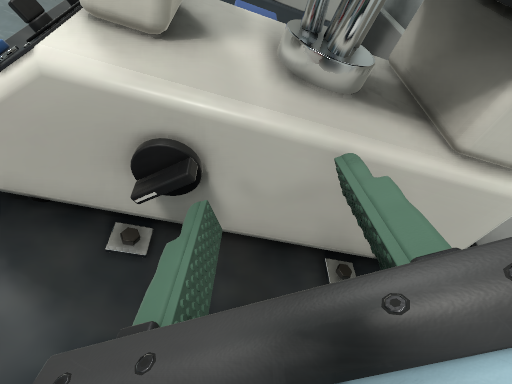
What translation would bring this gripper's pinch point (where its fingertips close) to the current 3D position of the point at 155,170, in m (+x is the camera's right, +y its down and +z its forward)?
(-0.078, -0.017, 0.057)

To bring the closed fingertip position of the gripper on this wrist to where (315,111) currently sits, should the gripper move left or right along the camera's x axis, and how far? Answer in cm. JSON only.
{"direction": "right", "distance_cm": 3.4}

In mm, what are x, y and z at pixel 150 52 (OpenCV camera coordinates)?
(-70, -93, 205)

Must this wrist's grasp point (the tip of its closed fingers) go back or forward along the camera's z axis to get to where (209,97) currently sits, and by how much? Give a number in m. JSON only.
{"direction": "forward", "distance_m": 0.040}

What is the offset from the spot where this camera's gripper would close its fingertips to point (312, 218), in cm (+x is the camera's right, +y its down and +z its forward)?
(4.0, 2.1, 11.4)

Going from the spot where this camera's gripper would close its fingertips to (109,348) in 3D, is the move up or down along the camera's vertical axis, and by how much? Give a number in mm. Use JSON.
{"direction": "down", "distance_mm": 34}

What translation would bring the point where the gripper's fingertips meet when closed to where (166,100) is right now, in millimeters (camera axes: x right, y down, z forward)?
(-63, -57, 34)

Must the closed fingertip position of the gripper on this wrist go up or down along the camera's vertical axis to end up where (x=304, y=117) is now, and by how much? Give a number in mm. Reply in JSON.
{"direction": "up", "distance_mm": 53}

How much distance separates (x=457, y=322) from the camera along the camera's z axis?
4.8cm

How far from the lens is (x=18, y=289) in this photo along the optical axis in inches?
8.34

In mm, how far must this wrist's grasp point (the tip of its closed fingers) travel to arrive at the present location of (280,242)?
169

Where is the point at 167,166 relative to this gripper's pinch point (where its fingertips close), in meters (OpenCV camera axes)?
(-0.069, -0.019, 0.055)

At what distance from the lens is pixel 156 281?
0.108 meters

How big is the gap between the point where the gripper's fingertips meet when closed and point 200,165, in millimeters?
78

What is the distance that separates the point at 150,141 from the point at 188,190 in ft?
0.147

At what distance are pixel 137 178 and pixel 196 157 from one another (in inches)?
1.79

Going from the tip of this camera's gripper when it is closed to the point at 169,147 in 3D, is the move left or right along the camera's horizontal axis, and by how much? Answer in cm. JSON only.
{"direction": "left", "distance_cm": 6.4}

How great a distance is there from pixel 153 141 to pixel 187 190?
0.044 metres

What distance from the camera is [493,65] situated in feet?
0.738

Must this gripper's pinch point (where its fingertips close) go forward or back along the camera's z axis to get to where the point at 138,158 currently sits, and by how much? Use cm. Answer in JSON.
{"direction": "forward", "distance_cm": 5.0}
